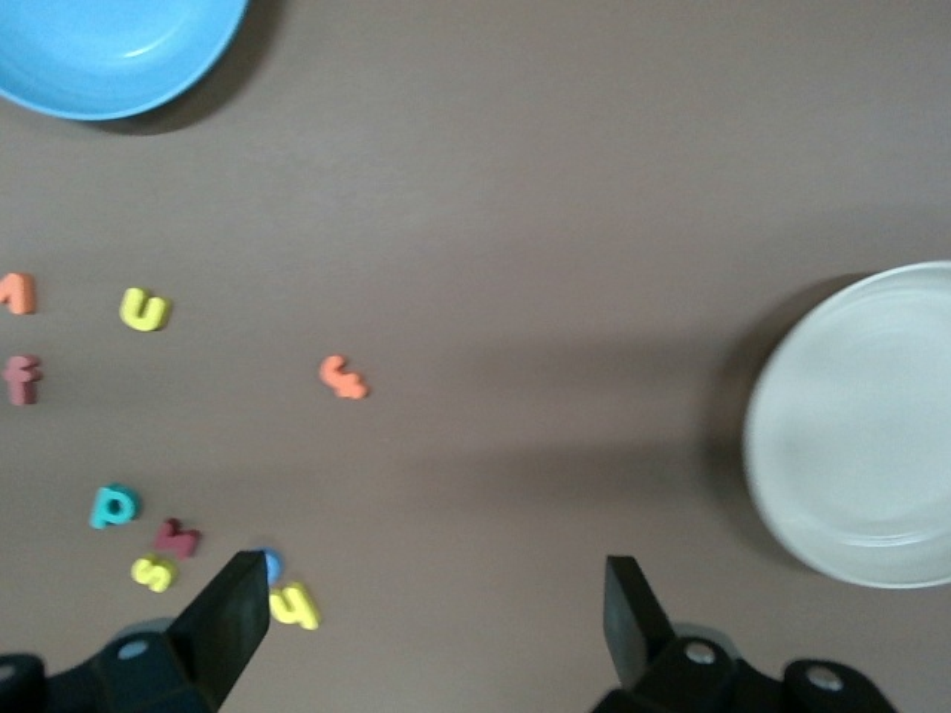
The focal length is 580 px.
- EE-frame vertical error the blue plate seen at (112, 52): up by 0.22 m
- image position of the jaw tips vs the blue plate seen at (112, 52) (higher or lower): lower
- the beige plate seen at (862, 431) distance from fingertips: 0.31 m
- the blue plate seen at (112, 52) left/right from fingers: left by 0.21 m
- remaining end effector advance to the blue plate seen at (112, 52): 0.20 m
